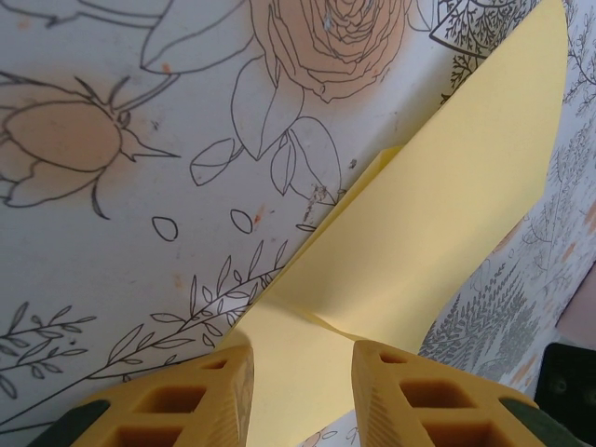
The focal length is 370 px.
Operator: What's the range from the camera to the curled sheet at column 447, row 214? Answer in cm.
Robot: 12.3 cm.
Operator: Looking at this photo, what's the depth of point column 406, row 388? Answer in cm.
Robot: 7.1 cm.
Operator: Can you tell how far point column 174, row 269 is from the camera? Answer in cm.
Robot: 6.9 cm.
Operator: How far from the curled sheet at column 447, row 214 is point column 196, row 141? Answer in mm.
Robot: 93 mm.
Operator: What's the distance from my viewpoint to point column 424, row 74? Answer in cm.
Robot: 9.1 cm.
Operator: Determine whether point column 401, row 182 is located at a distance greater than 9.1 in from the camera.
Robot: No.
